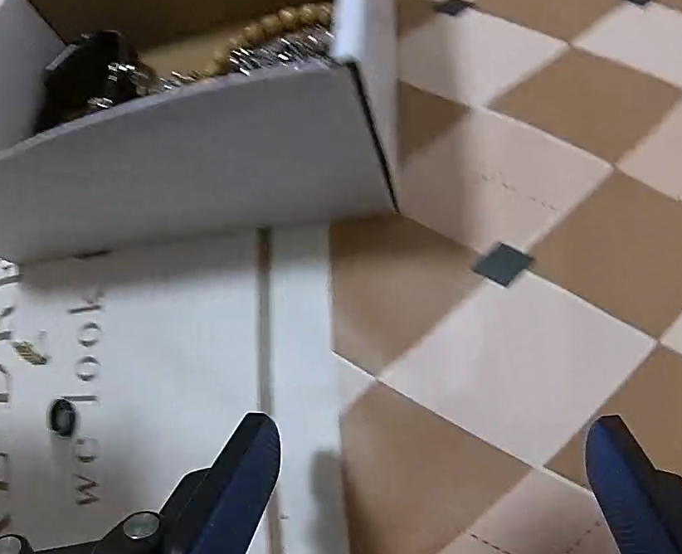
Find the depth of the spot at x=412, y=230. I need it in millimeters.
159 mm

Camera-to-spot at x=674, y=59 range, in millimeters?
157 mm

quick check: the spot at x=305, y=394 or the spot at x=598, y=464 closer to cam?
the spot at x=598, y=464

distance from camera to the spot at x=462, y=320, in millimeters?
145 mm

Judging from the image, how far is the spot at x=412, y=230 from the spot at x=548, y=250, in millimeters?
43 mm

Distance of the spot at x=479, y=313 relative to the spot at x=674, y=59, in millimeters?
133 mm

